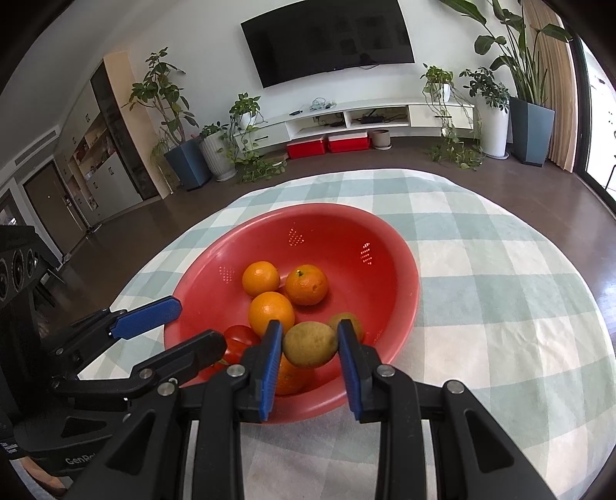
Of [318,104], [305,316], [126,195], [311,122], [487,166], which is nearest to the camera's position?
[305,316]

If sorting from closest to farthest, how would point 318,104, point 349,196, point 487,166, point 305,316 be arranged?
point 305,316 → point 349,196 → point 487,166 → point 318,104

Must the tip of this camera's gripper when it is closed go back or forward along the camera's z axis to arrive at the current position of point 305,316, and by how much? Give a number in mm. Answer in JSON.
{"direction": "forward", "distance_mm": 74}

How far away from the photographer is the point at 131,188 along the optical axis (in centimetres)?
256.2

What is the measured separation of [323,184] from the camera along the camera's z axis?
0.382m

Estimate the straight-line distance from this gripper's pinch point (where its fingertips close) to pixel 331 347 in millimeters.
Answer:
22

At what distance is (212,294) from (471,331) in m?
0.228

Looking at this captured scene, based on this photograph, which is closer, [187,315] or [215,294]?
[187,315]

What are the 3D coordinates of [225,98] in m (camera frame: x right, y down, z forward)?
(-0.810, -1.647, 1.768)

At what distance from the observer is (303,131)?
186.0cm

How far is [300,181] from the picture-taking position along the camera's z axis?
16.47 inches

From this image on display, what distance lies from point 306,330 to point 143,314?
120 mm

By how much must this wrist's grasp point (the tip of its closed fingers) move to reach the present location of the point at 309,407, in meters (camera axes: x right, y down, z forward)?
(-0.001, 0.029, -0.033)

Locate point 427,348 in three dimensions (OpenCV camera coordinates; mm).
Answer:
(88, 60, 152)

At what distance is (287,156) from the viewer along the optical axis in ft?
6.638

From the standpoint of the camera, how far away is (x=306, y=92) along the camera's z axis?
167.0 centimetres

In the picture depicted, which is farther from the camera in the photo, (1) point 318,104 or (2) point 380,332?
(1) point 318,104

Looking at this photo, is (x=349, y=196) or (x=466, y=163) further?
(x=466, y=163)

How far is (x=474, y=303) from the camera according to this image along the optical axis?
163 millimetres

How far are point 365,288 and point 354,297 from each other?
0.042 ft

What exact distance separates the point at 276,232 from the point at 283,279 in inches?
1.86

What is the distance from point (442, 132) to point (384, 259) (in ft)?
6.133

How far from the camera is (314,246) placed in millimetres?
234

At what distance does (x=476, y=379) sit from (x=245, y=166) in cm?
243.7

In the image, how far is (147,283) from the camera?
0.994ft

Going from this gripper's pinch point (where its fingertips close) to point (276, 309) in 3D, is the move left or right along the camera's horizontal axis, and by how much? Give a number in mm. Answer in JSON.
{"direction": "left", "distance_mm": 26}

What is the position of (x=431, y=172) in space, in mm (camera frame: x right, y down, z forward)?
(800, -622, 1304)
